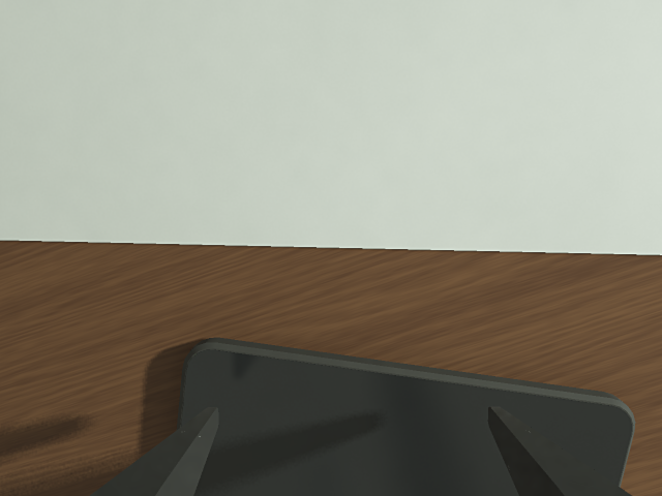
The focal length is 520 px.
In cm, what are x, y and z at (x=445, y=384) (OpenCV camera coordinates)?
(3.8, 4.6, 17.2)

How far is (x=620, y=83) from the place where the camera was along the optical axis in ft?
0.532

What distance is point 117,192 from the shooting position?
172 millimetres

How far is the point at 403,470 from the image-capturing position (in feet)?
0.582

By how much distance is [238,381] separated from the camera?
174 mm

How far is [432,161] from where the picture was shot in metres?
0.168

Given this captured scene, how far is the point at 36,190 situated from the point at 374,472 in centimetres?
14.9

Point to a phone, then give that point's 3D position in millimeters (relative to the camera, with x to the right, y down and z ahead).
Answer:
[378,424], at (16, 60, 175)

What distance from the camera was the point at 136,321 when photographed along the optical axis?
18.0cm

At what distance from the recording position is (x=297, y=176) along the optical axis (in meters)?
0.169

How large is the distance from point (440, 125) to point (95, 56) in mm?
112

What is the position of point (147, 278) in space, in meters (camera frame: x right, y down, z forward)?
(-0.063, 0.010, 0.177)

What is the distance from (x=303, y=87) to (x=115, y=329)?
0.344 feet

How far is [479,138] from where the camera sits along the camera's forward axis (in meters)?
0.166

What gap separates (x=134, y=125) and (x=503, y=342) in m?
0.143
